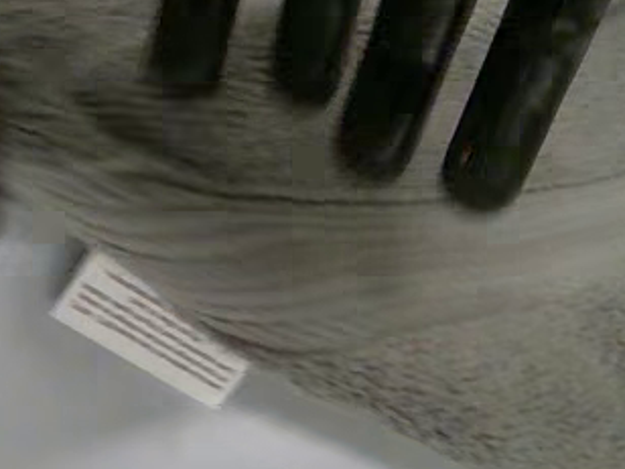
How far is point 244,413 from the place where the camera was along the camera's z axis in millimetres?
191

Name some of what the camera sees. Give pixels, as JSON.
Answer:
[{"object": "white label", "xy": [151, 327]}, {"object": "towel", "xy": [550, 307]}]

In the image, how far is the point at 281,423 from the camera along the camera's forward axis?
19.5 cm

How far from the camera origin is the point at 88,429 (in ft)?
0.565

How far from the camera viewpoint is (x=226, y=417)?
188mm
